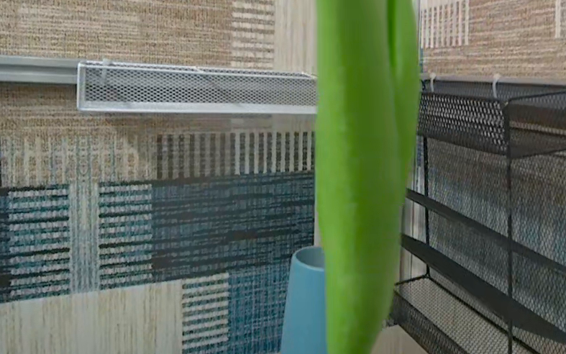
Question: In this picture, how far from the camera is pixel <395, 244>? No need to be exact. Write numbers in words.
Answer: Eight centimetres.

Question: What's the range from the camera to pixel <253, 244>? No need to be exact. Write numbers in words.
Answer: Eighty centimetres.

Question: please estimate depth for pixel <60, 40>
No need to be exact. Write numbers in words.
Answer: Sixty-seven centimetres.

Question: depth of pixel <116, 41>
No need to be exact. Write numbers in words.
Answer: Sixty-nine centimetres.

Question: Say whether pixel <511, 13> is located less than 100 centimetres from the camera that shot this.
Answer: Yes.

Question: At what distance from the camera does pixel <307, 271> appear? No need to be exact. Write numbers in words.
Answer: Forty-eight centimetres.

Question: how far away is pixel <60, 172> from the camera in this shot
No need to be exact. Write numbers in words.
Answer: Seventy centimetres.

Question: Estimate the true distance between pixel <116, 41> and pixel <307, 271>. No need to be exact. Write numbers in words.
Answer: Forty-two centimetres.

